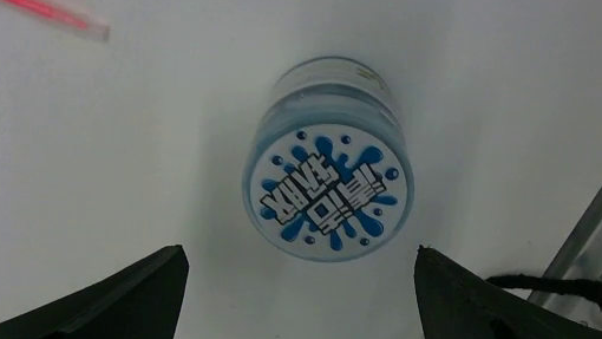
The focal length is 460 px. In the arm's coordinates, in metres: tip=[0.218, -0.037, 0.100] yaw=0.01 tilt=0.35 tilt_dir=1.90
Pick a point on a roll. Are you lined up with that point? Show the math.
Roll: pixel (329, 177)
Spot straight below the gripper: (307, 212)
Gap right in the image ~ 0.008 m
Gap up in the image ~ 0.014 m
Image right, in the arm's axes = (cos(yaw), sin(yaw)) = (cos(0.01), sin(0.01)) = (1.000, 0.010)
Image up, in the arm's axes = (-sin(yaw), cos(yaw)) = (-0.010, 1.000)
Move = gap right * image right + gap up * image up = 0.008 * (1.000, 0.010) + 0.014 * (-0.010, 1.000) = (0.008, 0.014) m
Goal = tip + move = (0.218, -0.037) + (0.008, 0.014) = (0.226, -0.023) m
Length of the move = sqrt(0.008**2 + 0.014**2) = 0.016 m
Lined up (within 0.02 m)? 0.016 < 0.02, so yes
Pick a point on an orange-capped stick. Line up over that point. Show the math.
Orange-capped stick: pixel (32, 2)
Spot straight below the gripper: (307, 212)
Gap right in the image ~ -0.128 m
Gap up in the image ~ 0.065 m
Image right, in the arm's axes = (cos(yaw), sin(yaw)) = (cos(0.01), sin(0.01)) = (1.000, 0.010)
Image up, in the arm's axes = (-sin(yaw), cos(yaw)) = (-0.010, 1.000)
Move = gap right * image right + gap up * image up = -0.128 * (1.000, 0.010) + 0.065 * (-0.010, 1.000) = (-0.129, 0.064) m
Goal = tip + move = (0.218, -0.037) + (-0.129, 0.064) = (0.089, 0.027) m
Length of the move = sqrt((-0.129)**2 + 0.064**2) = 0.144 m
Lined up before the move (within 0.02 m)? 0.144 >= 0.02, so no
